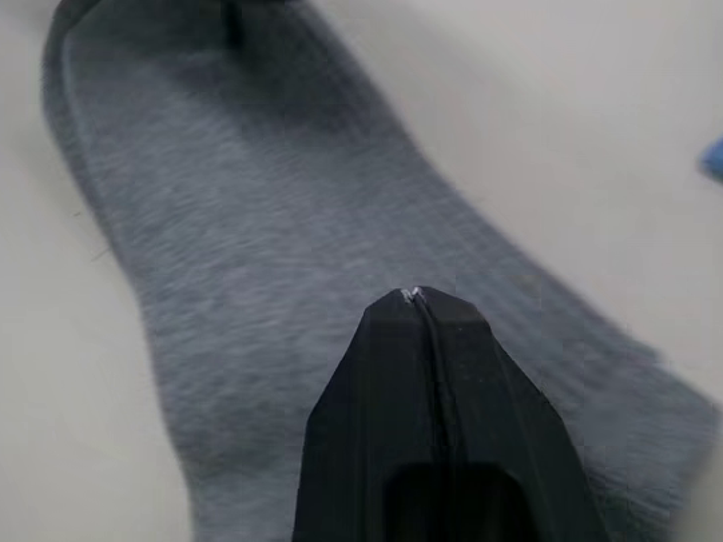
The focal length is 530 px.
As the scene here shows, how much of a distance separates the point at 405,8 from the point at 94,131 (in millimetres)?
111

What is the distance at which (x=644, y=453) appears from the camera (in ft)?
0.280

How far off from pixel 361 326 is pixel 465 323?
0.015m

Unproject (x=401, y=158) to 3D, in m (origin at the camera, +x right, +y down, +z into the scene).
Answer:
(0.010, -0.028, 0.130)

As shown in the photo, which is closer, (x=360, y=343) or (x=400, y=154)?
(x=360, y=343)

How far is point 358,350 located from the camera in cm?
7.4

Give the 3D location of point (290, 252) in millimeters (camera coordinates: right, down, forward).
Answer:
(-15, -4, 115)

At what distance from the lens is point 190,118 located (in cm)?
14.2

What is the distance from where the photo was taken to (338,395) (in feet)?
0.224

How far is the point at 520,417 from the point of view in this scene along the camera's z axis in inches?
2.50

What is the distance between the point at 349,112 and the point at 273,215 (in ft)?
0.127

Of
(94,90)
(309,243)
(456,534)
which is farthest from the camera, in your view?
(94,90)

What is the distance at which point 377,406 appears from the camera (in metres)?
0.064

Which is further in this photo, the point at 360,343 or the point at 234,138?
the point at 234,138

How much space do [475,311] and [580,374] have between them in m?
0.030

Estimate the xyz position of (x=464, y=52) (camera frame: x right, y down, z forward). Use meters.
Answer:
(0.034, -0.072, 0.168)

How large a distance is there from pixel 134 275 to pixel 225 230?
0.077 feet

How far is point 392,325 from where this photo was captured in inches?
3.02

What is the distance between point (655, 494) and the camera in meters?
0.082

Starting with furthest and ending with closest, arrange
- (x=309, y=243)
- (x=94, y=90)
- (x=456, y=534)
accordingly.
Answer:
(x=94, y=90)
(x=309, y=243)
(x=456, y=534)

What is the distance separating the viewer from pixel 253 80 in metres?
0.146

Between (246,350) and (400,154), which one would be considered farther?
(400,154)

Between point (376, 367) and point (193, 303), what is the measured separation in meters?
0.055
